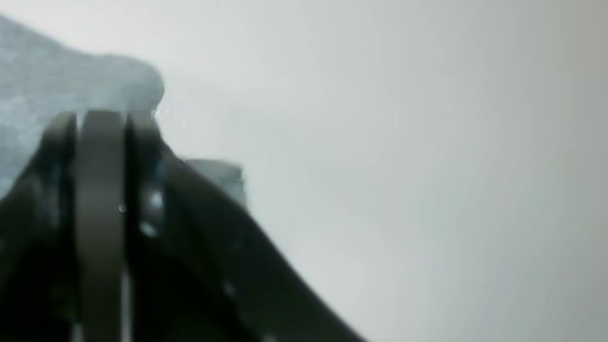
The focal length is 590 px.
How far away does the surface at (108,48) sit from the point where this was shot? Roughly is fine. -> Approximately 21 cm
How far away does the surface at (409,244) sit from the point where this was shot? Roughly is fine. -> Approximately 26 cm
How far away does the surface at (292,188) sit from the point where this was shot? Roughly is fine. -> Approximately 24 cm
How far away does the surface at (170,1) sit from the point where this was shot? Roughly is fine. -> Approximately 22 cm
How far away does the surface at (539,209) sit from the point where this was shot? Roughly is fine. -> Approximately 29 cm
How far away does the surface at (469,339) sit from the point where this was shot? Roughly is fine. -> Approximately 27 cm
